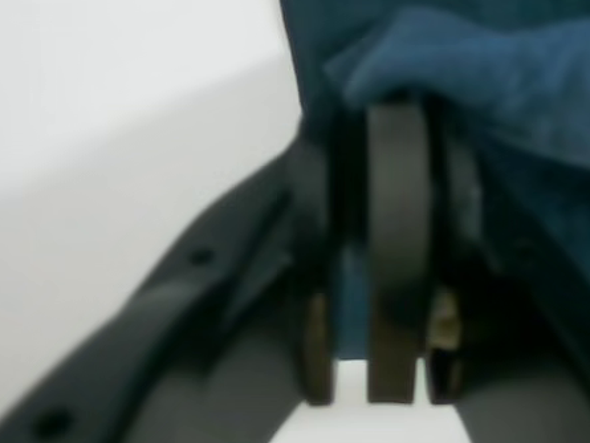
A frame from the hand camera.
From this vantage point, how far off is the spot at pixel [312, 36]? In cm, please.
~16.3 centimeters
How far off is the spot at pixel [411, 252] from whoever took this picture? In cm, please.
~8.8 centimeters
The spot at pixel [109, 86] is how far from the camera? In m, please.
~0.192 meters
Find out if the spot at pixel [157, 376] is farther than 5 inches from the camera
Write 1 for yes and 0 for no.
0
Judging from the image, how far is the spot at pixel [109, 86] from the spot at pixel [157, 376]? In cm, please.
~13.7 centimeters
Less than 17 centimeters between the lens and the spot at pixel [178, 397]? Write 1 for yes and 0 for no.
1
